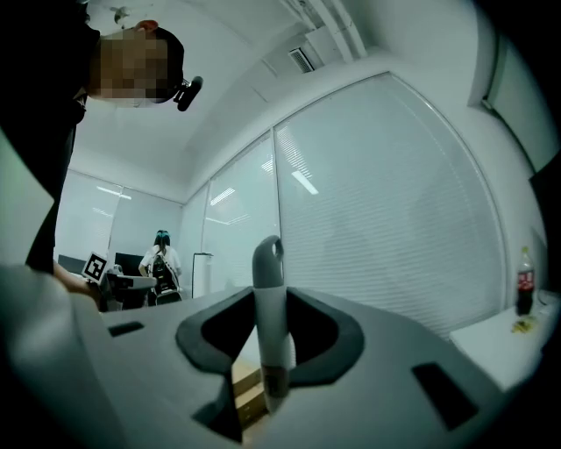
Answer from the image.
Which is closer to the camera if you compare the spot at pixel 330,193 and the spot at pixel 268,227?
The spot at pixel 330,193.
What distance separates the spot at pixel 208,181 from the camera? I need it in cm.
166.6 cm.
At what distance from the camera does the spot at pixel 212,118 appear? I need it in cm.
175.0 cm.
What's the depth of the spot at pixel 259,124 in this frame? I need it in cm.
119.4 cm.
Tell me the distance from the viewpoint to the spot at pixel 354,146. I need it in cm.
60.2 cm.
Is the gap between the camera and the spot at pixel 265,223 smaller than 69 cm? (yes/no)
No.
